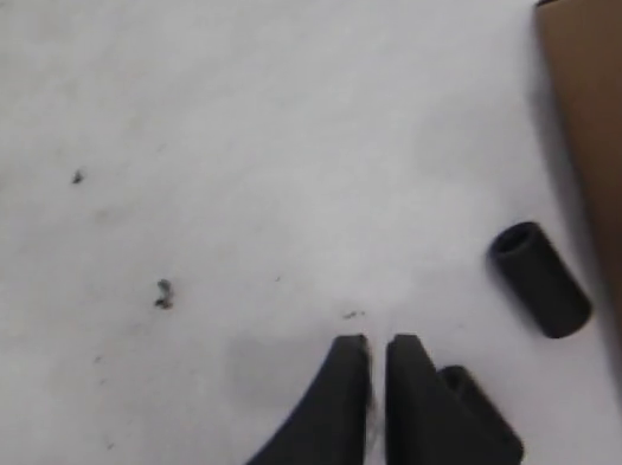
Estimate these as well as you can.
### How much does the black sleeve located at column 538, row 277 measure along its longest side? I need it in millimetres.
39 millimetres

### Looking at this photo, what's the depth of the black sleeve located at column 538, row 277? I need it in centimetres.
17.8 centimetres

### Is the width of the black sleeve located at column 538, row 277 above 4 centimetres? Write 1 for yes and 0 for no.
0

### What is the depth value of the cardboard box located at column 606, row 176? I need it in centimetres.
17.5 centimetres

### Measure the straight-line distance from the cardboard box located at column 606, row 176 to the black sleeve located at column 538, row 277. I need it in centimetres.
3.6 centimetres

